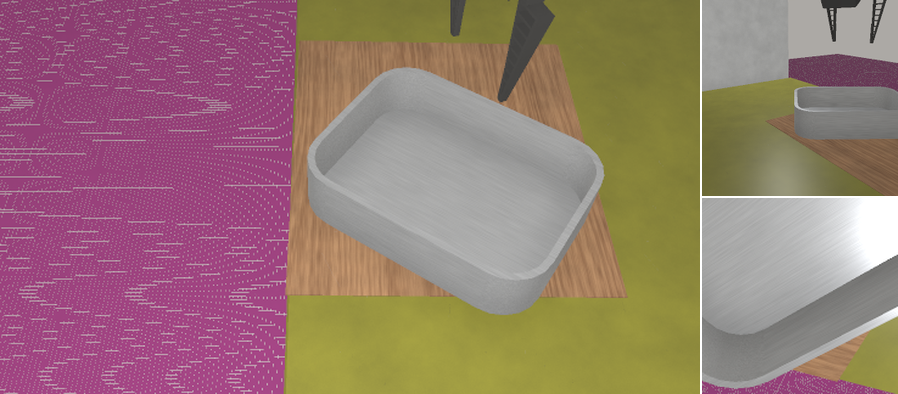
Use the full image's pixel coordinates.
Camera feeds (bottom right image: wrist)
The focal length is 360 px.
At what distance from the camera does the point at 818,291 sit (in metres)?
0.311

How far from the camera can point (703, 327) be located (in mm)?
312

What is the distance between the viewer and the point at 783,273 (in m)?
0.299

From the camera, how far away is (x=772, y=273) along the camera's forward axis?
298 mm

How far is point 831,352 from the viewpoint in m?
0.354

